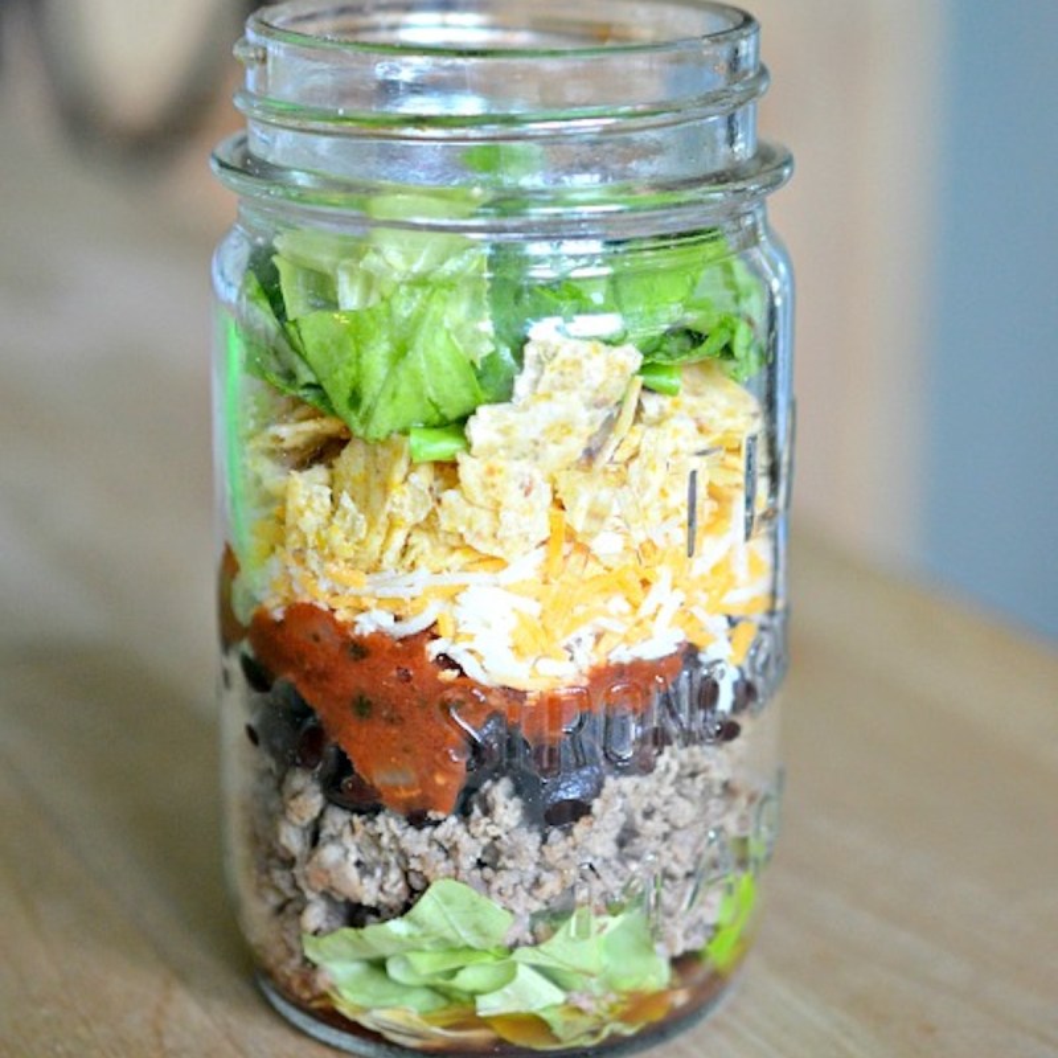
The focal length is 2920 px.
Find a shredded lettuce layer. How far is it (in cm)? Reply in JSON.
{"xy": [474, 318], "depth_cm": 41.0}
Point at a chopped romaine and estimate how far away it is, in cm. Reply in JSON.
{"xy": [491, 970], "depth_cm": 43.2}
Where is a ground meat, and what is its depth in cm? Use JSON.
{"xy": [496, 854], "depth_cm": 42.8}
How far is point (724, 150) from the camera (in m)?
0.43
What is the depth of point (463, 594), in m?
0.41
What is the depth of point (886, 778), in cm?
53.8
